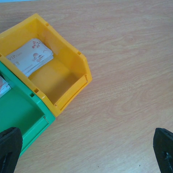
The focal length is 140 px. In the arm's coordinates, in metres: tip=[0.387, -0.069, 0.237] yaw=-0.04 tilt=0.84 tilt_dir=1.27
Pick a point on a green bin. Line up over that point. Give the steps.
Green bin: pixel (16, 112)
Where the gripper would land: (57, 136)
Gap right in the image ≈ -0.090 m
Gap up in the image ≈ 0.044 m
Image right, in the arm's axes = (cos(yaw), sin(yaw)) = (cos(-0.04), sin(-0.04)) = (0.999, -0.040)
Image up, in the arm's axes = (-sin(yaw), cos(yaw)) = (0.040, 0.999)
Move = gap right × image right + gap up × image up = -0.090 × (0.999, -0.040) + 0.044 × (0.040, 0.999) = (-0.088, 0.048) m
Target = tip + move = (0.387, -0.069) + (-0.088, 0.048) = (0.299, -0.021) m
Length of the move = √((-0.088)² + 0.048²) = 0.100 m
Lined up already (within 0.02 m)? 0.100 ≥ 0.02, so no
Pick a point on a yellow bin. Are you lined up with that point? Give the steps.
Yellow bin: pixel (80, 54)
Where the gripper would land: (57, 136)
Gap right in the image ≈ 0.026 m
Gap up in the image ≈ 0.156 m
Image right, in the arm's axes = (cos(yaw), sin(yaw)) = (cos(-0.04), sin(-0.04)) = (0.999, -0.040)
Image up, in the arm's axes = (-sin(yaw), cos(yaw)) = (0.040, 0.999)
Move = gap right × image right + gap up × image up = 0.026 × (0.999, -0.040) + 0.156 × (0.040, 0.999) = (0.032, 0.155) m
Target = tip + move = (0.387, -0.069) + (0.032, 0.155) = (0.419, 0.086) m
Length of the move = √(0.032² + 0.155²) = 0.158 m
Lined up (within 0.02 m)? 0.158 ≥ 0.02, so no
